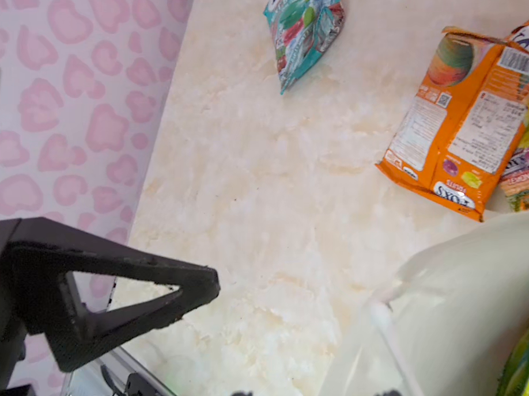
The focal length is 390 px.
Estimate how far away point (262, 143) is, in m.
0.574
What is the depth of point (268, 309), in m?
0.505
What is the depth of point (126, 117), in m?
0.791
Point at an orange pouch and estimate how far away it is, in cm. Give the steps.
Pixel: (482, 92)
Opposite edges: (415, 95), (516, 144)
Size in the image = √((516 - 415)² + (144 - 95)²) = 112 px
Actual size ≈ 11.2 cm
Depth = focal length · actual size / size in the image = 390 · 11.2 / 112 = 39.0 cm
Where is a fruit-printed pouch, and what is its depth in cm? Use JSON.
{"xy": [305, 12], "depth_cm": 51.7}
